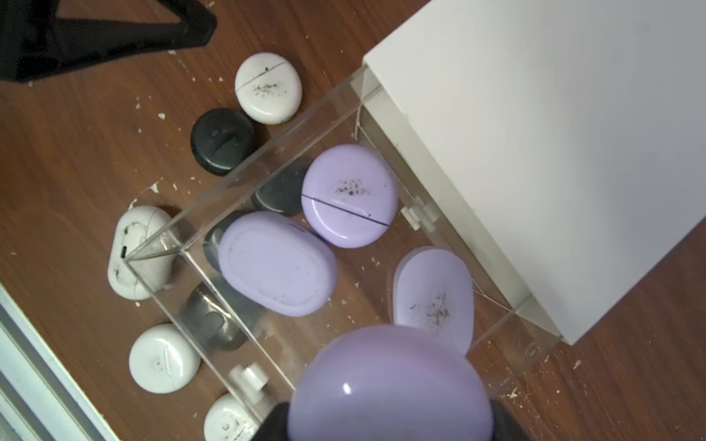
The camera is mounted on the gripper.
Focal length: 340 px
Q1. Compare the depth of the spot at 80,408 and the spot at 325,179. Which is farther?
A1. the spot at 80,408

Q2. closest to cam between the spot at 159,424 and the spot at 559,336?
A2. the spot at 559,336

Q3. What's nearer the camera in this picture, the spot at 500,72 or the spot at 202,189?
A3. the spot at 500,72

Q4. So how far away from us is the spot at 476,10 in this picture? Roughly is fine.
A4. 156 mm

